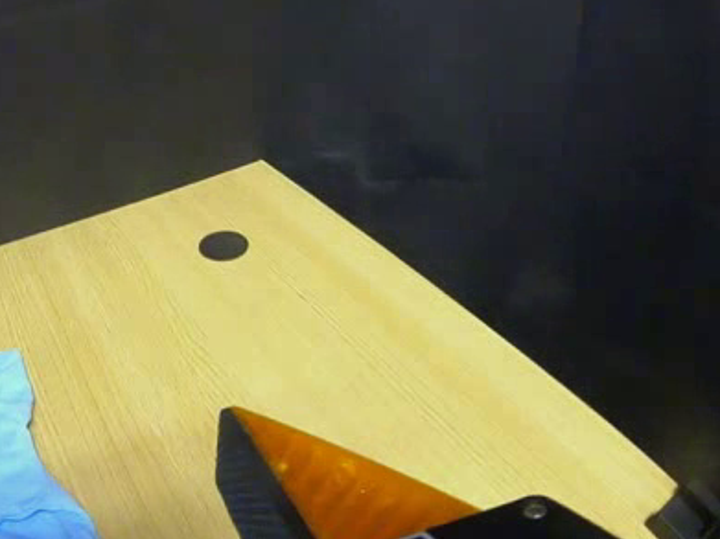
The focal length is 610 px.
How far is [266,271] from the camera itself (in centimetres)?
57.9

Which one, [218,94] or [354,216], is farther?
[354,216]

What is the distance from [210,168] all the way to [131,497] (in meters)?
0.45

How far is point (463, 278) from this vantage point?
925mm

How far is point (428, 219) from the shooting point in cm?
85.8

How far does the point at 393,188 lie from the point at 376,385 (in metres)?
0.41

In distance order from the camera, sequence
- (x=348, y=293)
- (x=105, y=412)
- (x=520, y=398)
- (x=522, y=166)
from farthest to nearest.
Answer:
(x=522, y=166), (x=348, y=293), (x=520, y=398), (x=105, y=412)

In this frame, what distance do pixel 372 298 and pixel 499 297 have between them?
1.448 feet

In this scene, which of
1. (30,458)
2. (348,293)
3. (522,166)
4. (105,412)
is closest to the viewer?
(30,458)

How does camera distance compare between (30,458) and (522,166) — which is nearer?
(30,458)

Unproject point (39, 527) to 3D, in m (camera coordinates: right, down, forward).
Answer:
(-0.183, 0.206, 0.325)

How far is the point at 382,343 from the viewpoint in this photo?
0.52 meters

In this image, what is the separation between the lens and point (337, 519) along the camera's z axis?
4.28 inches

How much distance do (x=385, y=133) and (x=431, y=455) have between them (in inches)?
18.95

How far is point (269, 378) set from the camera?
0.48 m

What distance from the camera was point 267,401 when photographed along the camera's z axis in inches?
18.03

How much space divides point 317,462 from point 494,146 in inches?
28.51

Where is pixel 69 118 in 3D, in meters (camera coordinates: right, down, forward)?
(-0.278, -0.168, 0.508)

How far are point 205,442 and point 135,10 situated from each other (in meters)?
0.43

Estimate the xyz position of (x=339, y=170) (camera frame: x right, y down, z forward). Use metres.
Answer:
(-0.025, -0.146, 0.789)

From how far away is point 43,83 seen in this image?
463 millimetres

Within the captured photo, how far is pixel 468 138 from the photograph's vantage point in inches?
30.75

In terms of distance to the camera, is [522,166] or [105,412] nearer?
[105,412]
